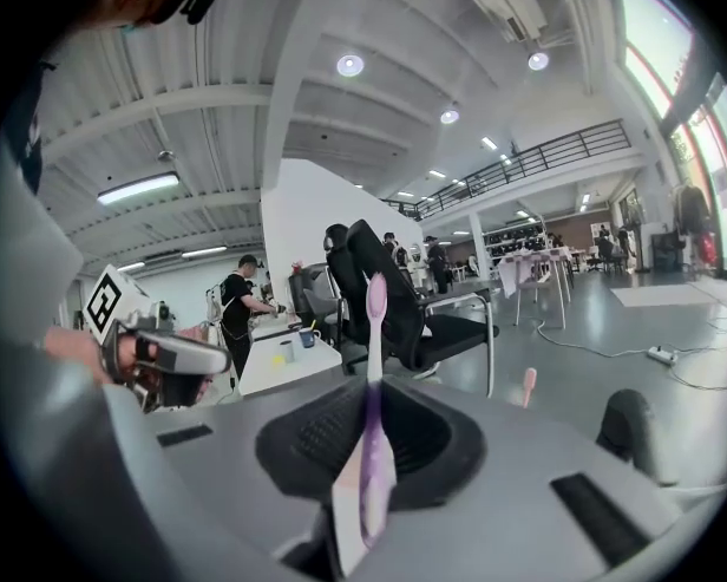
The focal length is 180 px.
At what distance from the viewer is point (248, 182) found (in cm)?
230.4

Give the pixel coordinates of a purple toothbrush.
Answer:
(375, 324)

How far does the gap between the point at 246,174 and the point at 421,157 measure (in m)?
5.387

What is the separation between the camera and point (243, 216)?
3.343 meters

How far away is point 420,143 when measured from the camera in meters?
4.664

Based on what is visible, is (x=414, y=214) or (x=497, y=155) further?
(x=414, y=214)

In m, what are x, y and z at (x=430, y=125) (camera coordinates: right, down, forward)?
(2.026, -5.226, 4.136)

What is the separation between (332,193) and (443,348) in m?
3.749

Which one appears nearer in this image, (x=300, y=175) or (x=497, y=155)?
(x=300, y=175)

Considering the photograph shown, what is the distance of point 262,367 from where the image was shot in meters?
0.734

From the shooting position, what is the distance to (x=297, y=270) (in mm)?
2194

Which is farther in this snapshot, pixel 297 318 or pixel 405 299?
pixel 297 318

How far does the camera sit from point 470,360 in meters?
1.218

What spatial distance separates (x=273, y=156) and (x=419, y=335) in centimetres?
236.8

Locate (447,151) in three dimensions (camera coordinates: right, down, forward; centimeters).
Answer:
(262.8, -444.9, 441.4)

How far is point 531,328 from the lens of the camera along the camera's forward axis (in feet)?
4.367

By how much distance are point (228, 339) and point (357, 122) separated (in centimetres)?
618.1

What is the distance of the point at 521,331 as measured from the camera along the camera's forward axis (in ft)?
4.497
